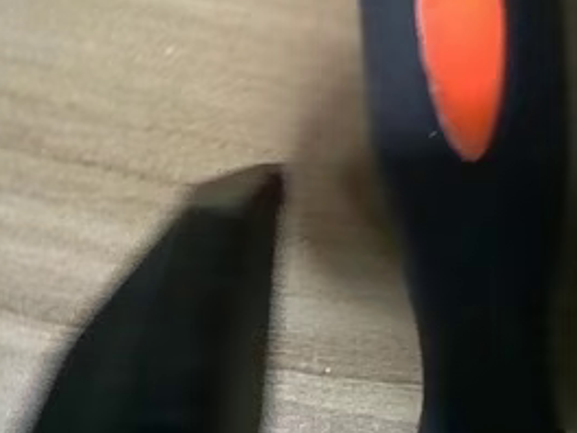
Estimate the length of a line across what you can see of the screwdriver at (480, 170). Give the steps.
True size ≈ 2.2 cm
Opposite edges: (383, 177), (566, 164)
Size in the image = √((566 - 383)² + (177 - 164)²) = 183 px
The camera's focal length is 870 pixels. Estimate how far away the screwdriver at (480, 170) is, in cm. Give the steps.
Depth = focal length · true size / size in the image = 870 · 2.2 / 183 = 10.5 cm
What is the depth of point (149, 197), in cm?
12.0
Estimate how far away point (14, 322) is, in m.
0.120
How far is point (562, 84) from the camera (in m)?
0.102
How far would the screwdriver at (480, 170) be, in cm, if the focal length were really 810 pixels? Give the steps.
Depth = focal length · true size / size in the image = 810 · 2.2 / 183 = 9.7 cm
